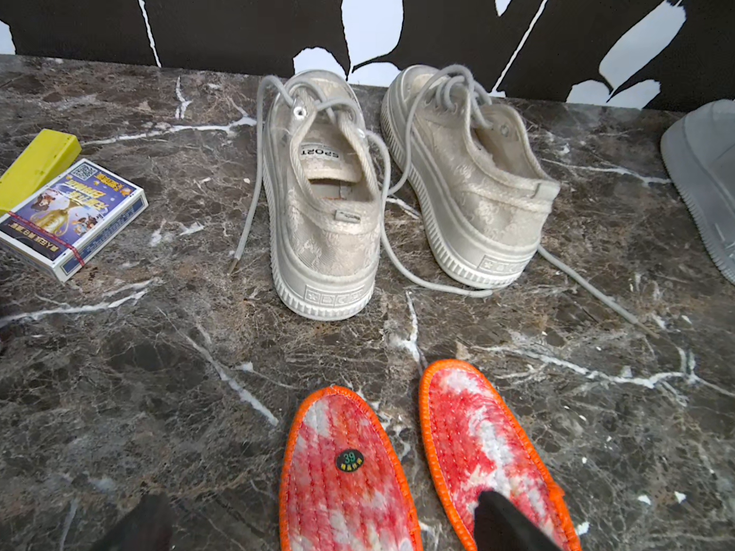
left or right: which way does the yellow block seen at (49, 154) go to reach the shoe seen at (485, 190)? -> right
Is 500 millimetres of forward travel enough to carry the fingertips beyond the point where they line up with the shoe? -> yes
